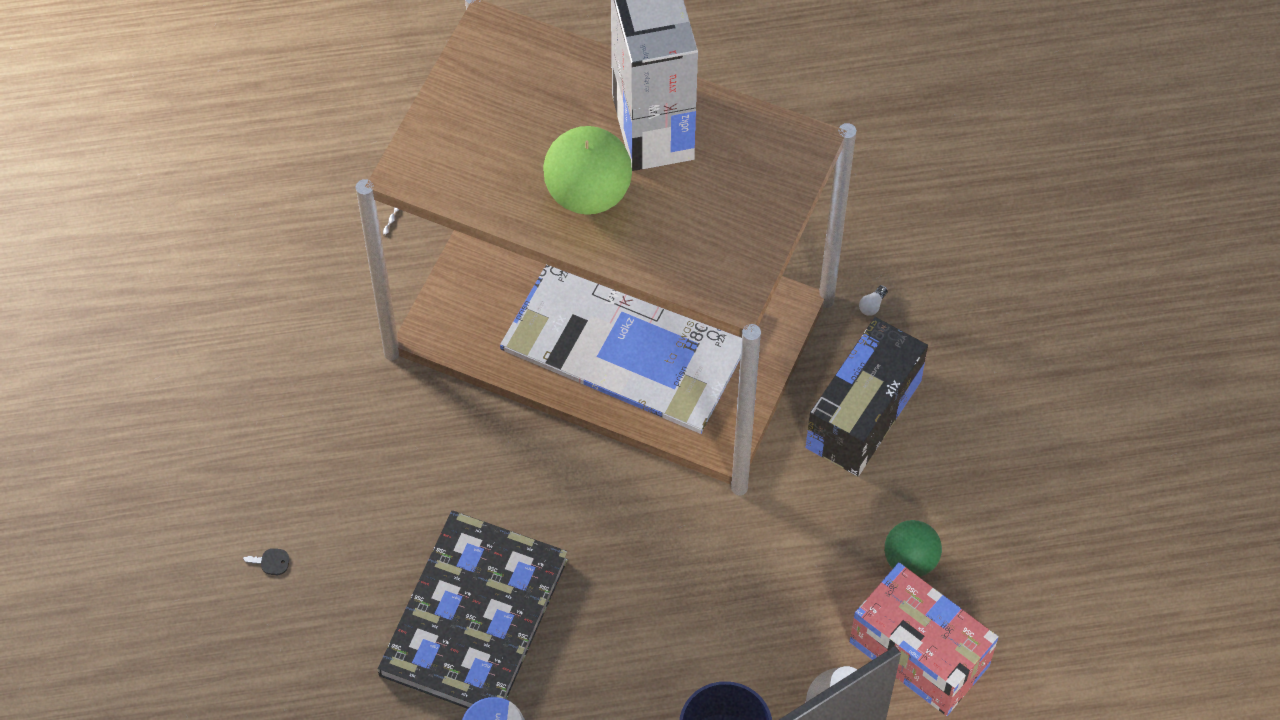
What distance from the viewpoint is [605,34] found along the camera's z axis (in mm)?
2958

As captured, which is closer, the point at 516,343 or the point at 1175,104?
the point at 516,343

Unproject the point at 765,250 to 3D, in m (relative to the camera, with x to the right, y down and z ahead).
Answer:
(0.116, -0.101, 2.447)

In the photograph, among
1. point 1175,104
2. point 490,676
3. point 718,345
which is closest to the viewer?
point 490,676

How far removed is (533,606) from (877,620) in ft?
1.11

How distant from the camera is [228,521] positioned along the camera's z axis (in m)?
2.67

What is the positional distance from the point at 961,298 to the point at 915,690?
449 mm

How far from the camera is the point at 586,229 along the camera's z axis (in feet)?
8.06

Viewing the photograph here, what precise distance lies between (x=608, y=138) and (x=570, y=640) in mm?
512

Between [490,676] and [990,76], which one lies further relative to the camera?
[990,76]

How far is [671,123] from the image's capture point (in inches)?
95.78

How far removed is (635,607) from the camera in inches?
103.21

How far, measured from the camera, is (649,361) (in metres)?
2.73

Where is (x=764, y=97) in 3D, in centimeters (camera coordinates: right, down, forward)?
(13.7, -28.9, 291.7)

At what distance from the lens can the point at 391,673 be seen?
2566 millimetres

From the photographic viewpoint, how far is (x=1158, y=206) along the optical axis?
112.17 inches

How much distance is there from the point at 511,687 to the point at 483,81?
1.925 ft
